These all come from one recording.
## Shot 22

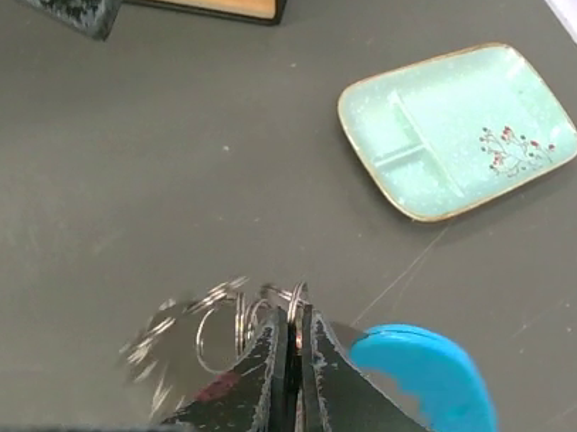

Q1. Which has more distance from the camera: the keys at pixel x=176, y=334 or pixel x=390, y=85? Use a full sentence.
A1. In terms of distance to the camera, between pixel x=390, y=85 and the keys at pixel x=176, y=334 the larger belongs to pixel x=390, y=85.

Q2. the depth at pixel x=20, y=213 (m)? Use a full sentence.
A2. The camera's distance to pixel x=20, y=213 comes out to 0.377 metres.

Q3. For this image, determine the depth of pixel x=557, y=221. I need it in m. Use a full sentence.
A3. From the viewpoint of this photo, pixel x=557, y=221 is 0.487 metres away.

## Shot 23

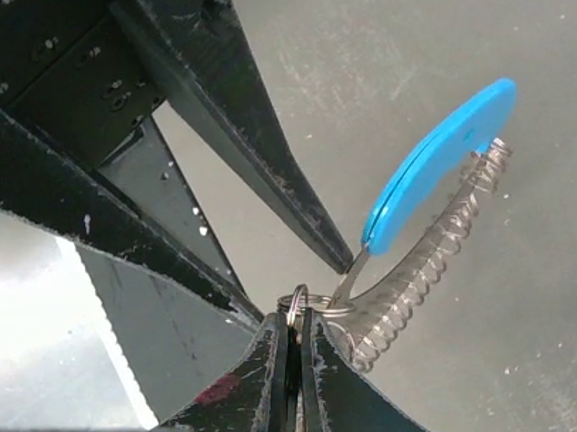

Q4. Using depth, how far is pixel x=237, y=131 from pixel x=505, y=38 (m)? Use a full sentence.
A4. The 3D distance between pixel x=237, y=131 and pixel x=505, y=38 comes to 0.292 metres.

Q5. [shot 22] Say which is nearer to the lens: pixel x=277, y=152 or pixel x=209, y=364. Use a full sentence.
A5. In the depth comparison of pixel x=277, y=152 and pixel x=209, y=364, the closer one is pixel x=209, y=364.

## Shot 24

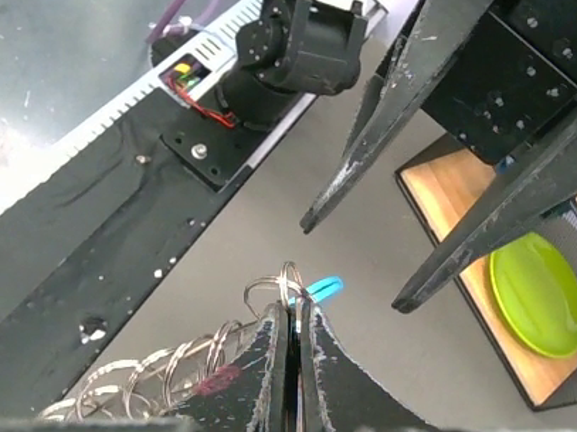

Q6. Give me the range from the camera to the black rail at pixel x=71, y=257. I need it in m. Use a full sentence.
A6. The black rail at pixel x=71, y=257 appears at a camera distance of 0.406 metres.

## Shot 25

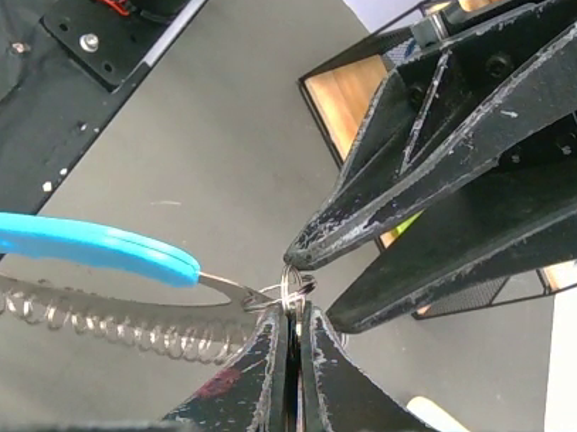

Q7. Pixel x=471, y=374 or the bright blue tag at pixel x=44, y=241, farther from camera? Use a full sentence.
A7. Comparing the bright blue tag at pixel x=44, y=241 and pixel x=471, y=374, the more distant object is pixel x=471, y=374.

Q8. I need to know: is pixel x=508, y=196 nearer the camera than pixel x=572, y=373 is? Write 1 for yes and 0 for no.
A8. 1

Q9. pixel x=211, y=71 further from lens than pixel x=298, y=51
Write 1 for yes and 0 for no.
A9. 0

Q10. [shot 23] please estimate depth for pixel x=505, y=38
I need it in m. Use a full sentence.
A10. The image puts pixel x=505, y=38 at a depth of 0.360 metres.

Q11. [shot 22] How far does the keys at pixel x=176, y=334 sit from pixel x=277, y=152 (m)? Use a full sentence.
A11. As the crow flies, pixel x=277, y=152 to the keys at pixel x=176, y=334 is 0.165 metres.

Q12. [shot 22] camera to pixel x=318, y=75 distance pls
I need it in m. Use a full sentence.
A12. Relative to the camera, pixel x=318, y=75 sits at a depth of 0.490 metres.

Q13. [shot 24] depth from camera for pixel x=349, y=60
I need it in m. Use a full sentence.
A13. The distance between the lens and pixel x=349, y=60 is 0.448 metres.

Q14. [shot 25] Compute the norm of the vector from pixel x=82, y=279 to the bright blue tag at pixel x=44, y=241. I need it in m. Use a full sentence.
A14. A straight line from pixel x=82, y=279 to the bright blue tag at pixel x=44, y=241 would be 0.251 metres long.

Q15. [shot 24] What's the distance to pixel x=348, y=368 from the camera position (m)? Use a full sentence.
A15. The image puts pixel x=348, y=368 at a depth of 0.102 metres.

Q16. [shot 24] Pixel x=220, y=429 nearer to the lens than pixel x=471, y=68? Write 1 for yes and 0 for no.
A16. 1

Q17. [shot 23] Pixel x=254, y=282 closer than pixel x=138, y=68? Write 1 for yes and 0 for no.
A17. 0

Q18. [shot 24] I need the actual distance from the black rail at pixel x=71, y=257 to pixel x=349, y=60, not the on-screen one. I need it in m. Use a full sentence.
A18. Going straight from the black rail at pixel x=71, y=257 to pixel x=349, y=60 covers 0.260 metres.

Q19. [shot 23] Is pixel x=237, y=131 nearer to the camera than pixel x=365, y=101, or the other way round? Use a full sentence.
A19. Out of pixel x=365, y=101 and pixel x=237, y=131, closest to the camera is pixel x=237, y=131.

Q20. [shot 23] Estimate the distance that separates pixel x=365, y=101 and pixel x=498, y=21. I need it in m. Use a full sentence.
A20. The segment joining pixel x=365, y=101 and pixel x=498, y=21 has a length of 0.100 metres.

